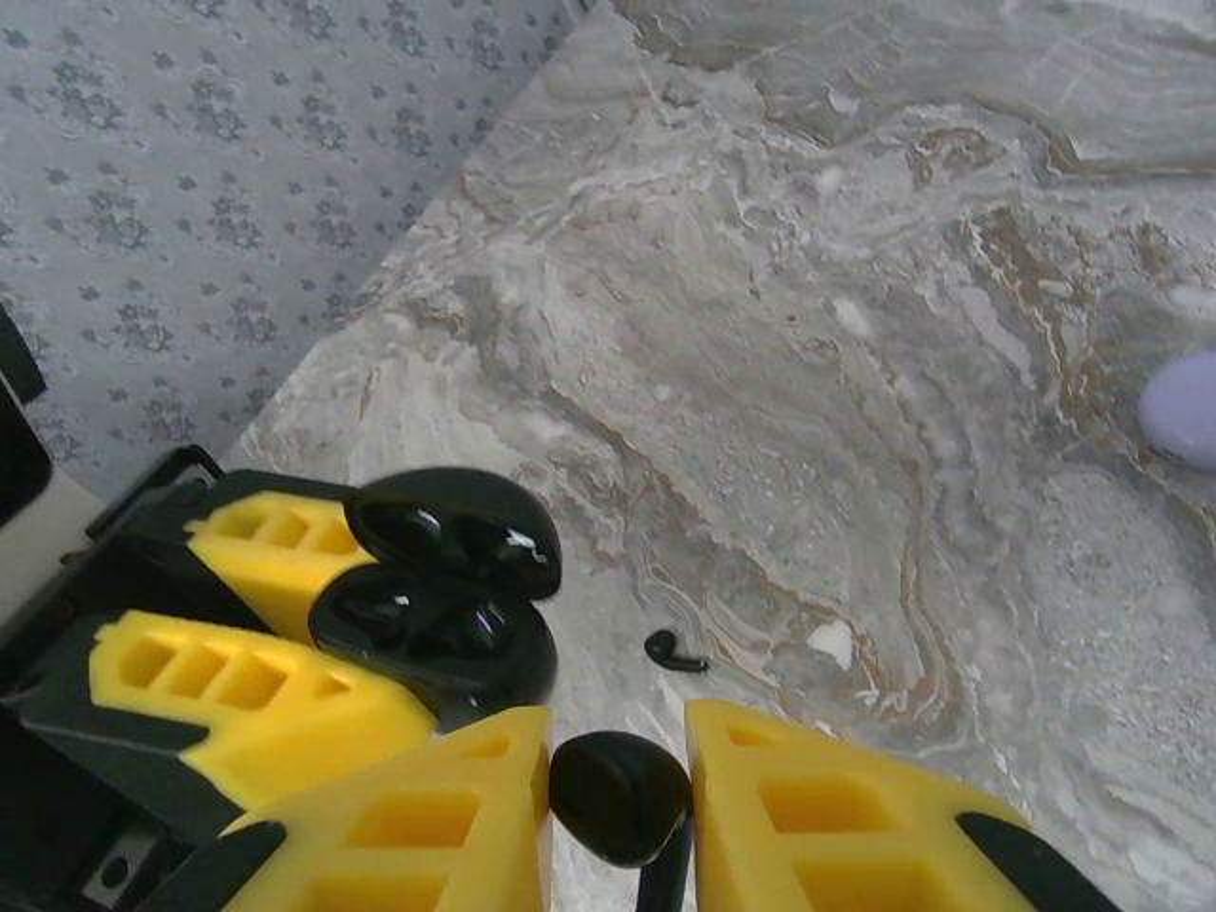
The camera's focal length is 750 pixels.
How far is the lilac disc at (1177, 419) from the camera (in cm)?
30.9
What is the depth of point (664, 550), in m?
0.391
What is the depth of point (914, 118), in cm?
45.1
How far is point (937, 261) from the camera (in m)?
0.396
